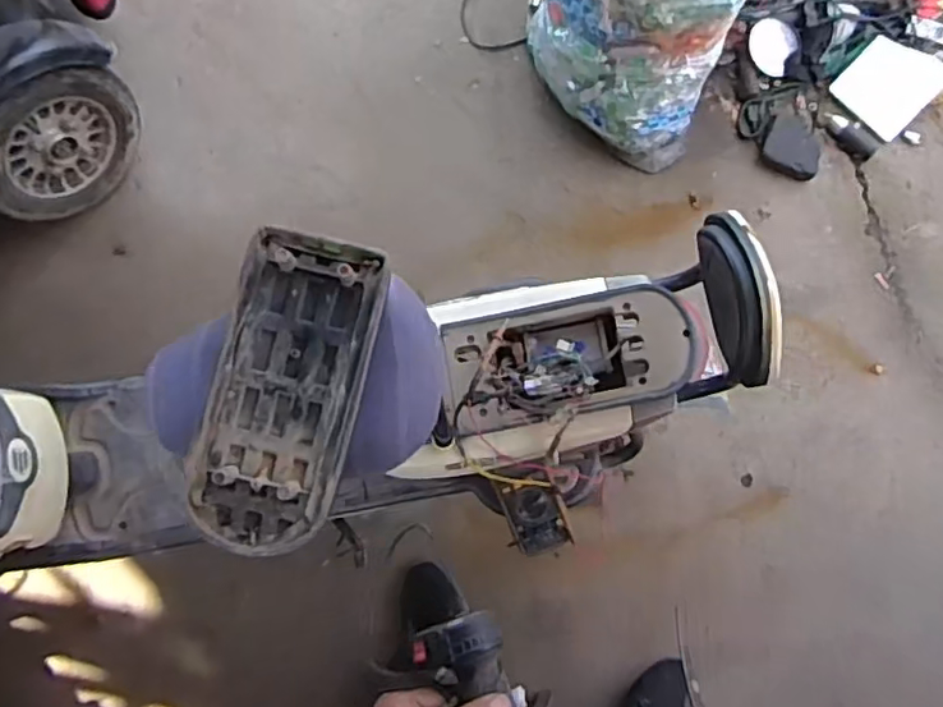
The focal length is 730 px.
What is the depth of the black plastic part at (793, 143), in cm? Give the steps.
Edges: (789, 104), (789, 178)
Actual span ≈ 15.8 cm
Apparent span = 178 − 104 = 74 px
Distance from the camera = focal length × actual span ÷ apparent span = 730 × 15.8 ÷ 74 = 155.9 cm
